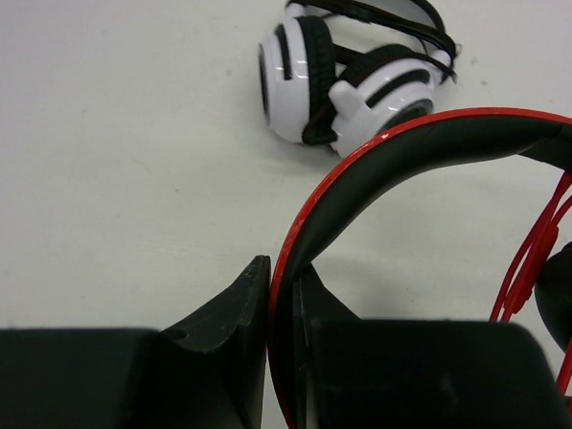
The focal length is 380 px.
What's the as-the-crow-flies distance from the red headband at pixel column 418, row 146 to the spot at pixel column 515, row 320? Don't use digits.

Twenty-six centimetres.

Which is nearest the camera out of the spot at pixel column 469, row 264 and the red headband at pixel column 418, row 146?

The red headband at pixel column 418, row 146.

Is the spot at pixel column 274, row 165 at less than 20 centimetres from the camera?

No.

